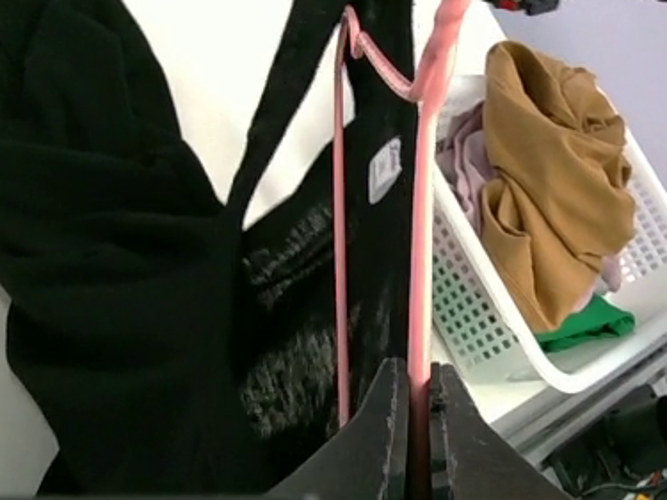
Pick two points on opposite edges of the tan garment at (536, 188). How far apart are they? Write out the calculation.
True size: about 12.1 cm
Endpoints: (482, 188), (628, 188)
Size in pixels = 628 - 482 = 146 px
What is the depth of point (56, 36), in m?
0.422
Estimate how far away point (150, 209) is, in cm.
41.6
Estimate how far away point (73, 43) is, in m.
0.422
